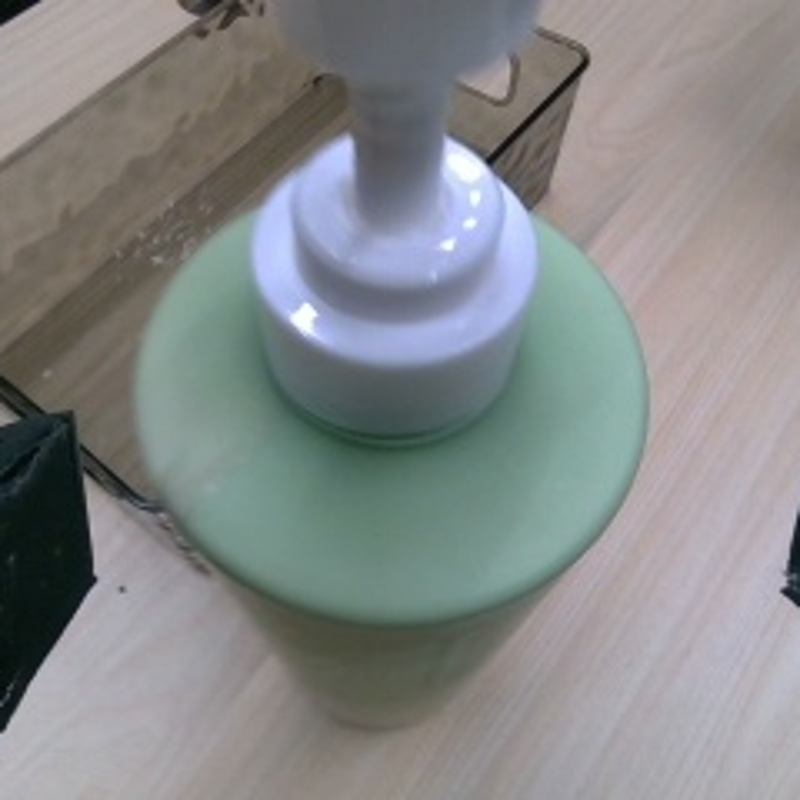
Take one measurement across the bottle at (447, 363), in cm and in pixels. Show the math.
Actual size ≈ 7.4 cm
Edge pixels: (141, 363), (641, 363)
Apparent size = 641 − 141 = 500 px
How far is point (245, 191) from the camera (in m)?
0.37
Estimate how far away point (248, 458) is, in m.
0.10
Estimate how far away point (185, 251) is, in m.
0.35
